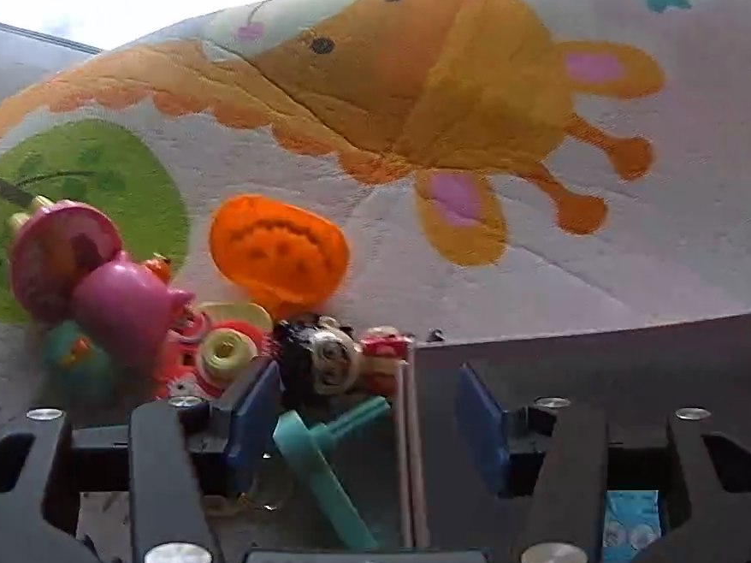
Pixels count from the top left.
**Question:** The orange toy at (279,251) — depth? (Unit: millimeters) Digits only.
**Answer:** 273

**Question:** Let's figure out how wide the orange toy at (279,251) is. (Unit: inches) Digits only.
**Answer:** 1.8

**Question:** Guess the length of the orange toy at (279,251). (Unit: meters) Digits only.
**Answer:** 0.064

